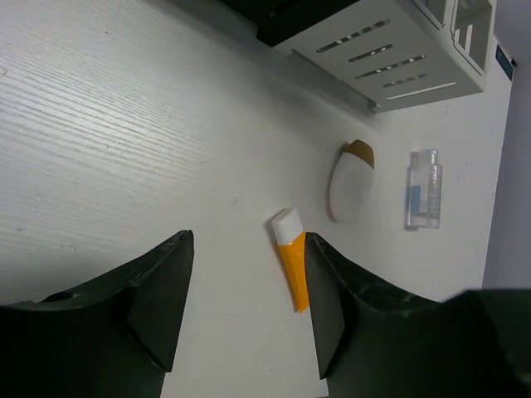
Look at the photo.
Centered and lined up on top of the white cap near (288, 226), would the sponge extend past both ends of it? -> Yes
If a lid made to fit the sponge were put over the white cap near (288, 226), would it be too small? -> No
Hooking the sponge and towing it rightward across the picture would take it which way, away from the centre or toward the centre? -> Away from the centre
